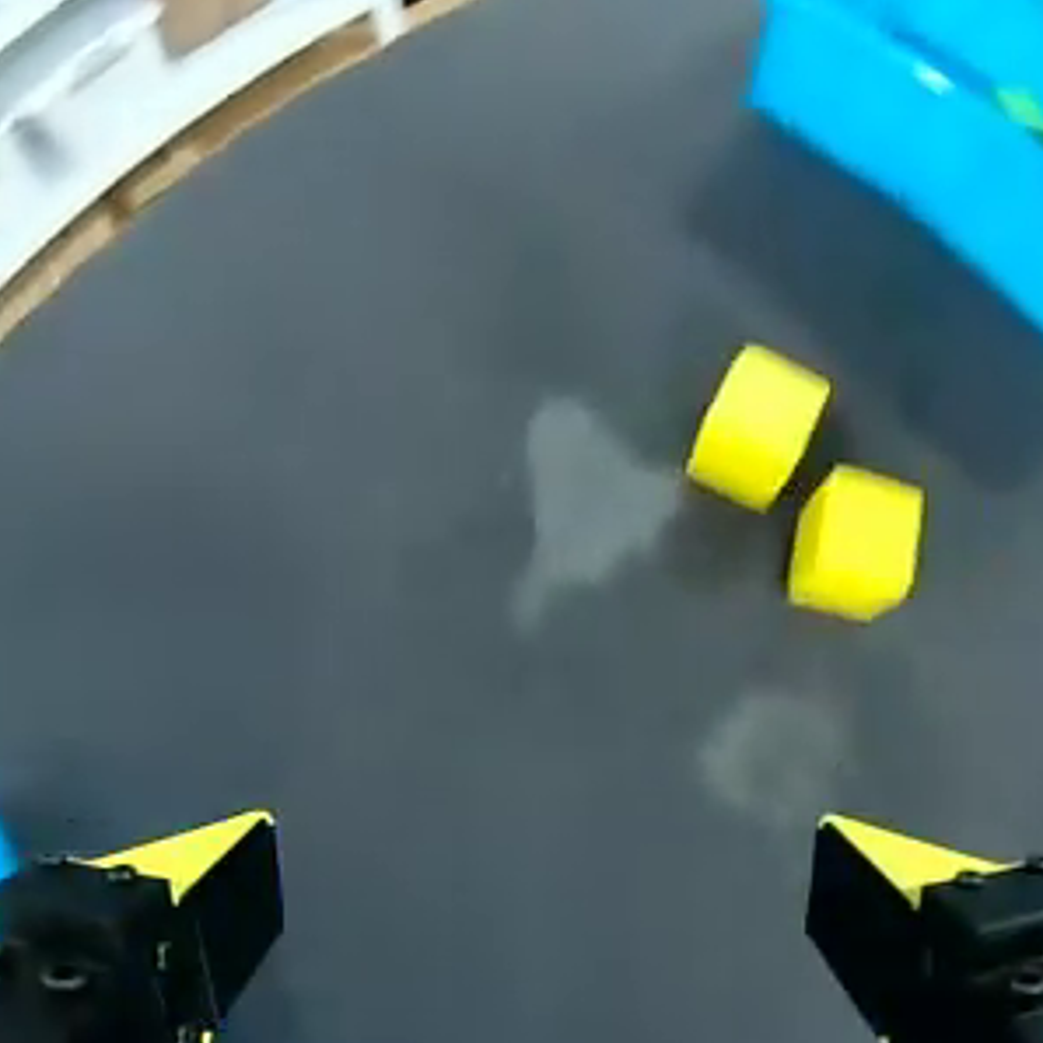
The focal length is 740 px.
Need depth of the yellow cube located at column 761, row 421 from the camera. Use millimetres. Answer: 209
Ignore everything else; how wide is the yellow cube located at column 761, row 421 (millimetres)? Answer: 30
